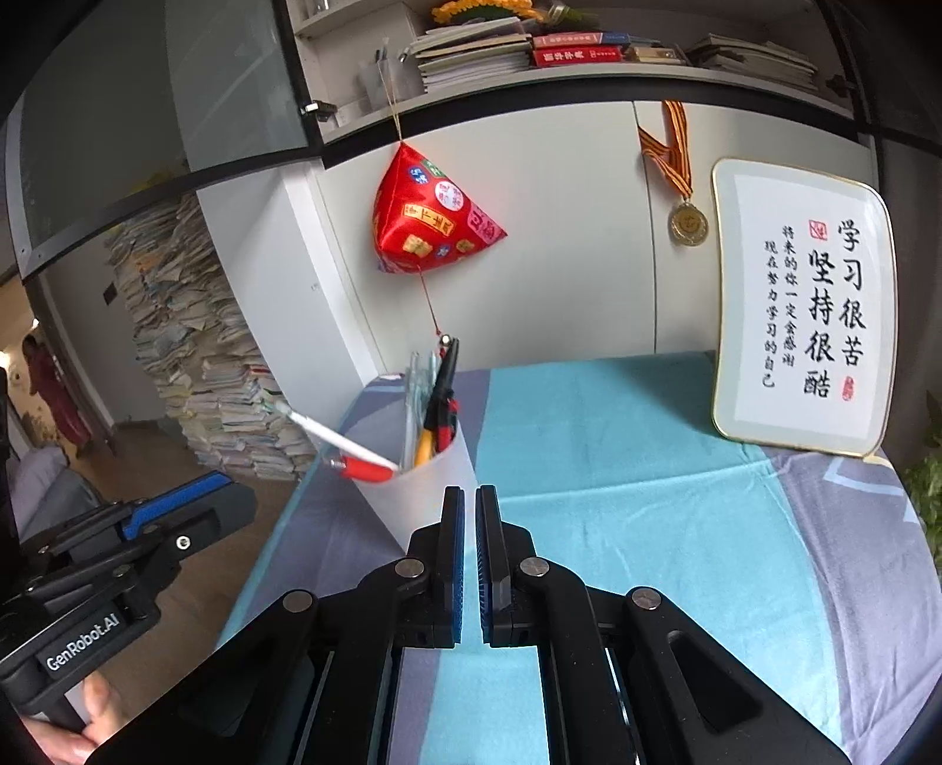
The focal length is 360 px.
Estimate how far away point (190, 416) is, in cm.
111.9
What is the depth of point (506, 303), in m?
0.582
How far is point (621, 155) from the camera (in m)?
0.394
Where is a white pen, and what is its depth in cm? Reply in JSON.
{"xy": [312, 426], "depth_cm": 18.6}
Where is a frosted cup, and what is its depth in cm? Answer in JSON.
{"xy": [407, 503], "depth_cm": 19.3}
